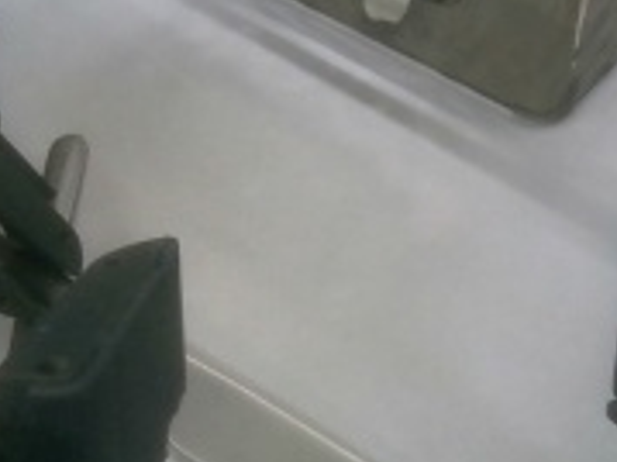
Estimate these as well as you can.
1. Distance from camera: which is greater, pixel x=232, y=318 or pixel x=108, y=53? Tell me briefly.
Probably pixel x=108, y=53.
2. camera to pixel x=77, y=398 distance pls
Tell me briefly.
Close to 66 mm.
3. Distance from pixel x=611, y=225 to pixel x=260, y=187? Tell me briefly.
About 103 mm, straight-line.
4. Estimate the camera's range to pixel x=611, y=225. Tell me briefly.
204 mm from the camera.
5. Find the real distance, not the image one, between pixel x=77, y=398 and pixel x=542, y=167. Tell me briefly.
Approximately 181 mm.
6. How far is pixel x=260, y=187 from where the picture was taken? Tell me briefly.
Depth: 232 mm.
7. Q: distance between pixel x=108, y=53 and pixel x=232, y=318? Answer in a sentence.
My estimate is 131 mm.
8. Tell me the distance from the camera to pixel x=542, y=167. Tell me briefly.
Maybe 220 mm.
